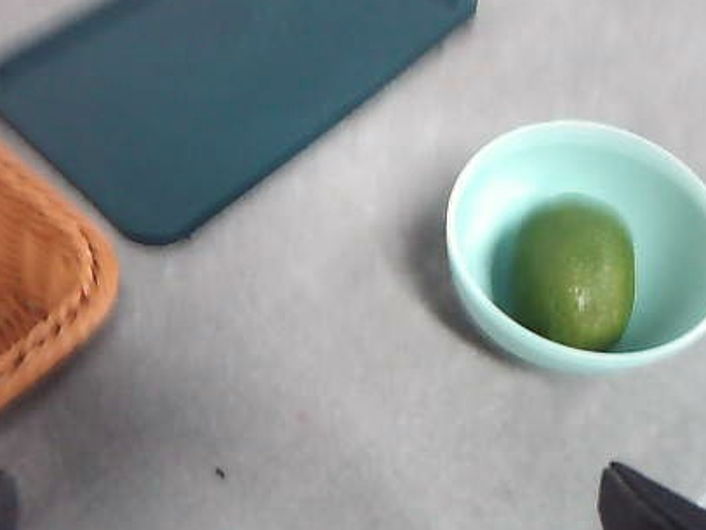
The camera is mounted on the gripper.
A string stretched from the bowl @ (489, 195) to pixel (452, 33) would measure 0.127 metres.
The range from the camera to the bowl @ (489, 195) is 0.411 metres.
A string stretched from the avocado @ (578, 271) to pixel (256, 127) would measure 0.188 metres.
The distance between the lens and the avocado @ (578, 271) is 0.349 metres.
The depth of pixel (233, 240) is 0.397 metres.
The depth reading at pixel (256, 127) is 0.431 metres.
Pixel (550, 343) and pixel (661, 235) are 0.092 metres apart.
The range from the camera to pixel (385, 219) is 0.411 metres.
